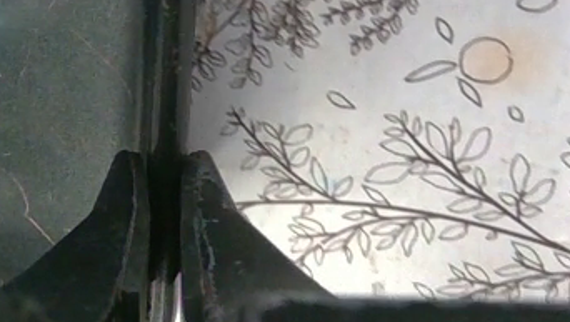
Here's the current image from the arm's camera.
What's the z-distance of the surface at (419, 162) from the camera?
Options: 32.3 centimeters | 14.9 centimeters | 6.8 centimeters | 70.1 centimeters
14.9 centimeters
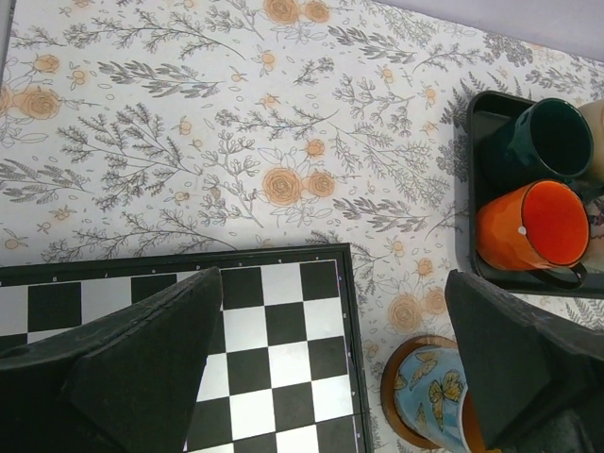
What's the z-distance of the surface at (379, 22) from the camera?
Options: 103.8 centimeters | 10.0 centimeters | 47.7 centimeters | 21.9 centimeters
47.7 centimeters
